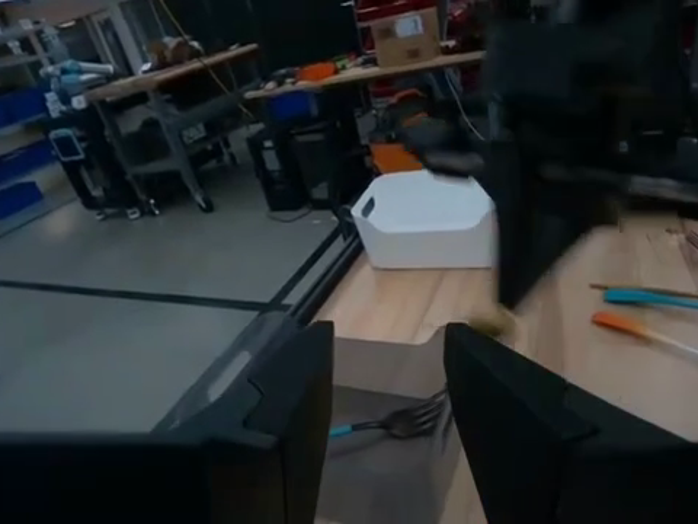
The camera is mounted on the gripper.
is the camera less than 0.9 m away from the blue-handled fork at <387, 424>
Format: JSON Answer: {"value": true}
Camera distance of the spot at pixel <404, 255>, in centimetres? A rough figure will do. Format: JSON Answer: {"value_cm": 59}
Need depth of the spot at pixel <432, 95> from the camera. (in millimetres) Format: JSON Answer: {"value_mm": 3018}
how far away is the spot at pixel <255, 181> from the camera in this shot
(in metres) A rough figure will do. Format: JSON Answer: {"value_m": 3.90}
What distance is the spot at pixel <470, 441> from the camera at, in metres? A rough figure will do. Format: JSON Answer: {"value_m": 0.09}
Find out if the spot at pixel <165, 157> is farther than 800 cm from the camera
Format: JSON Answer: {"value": false}
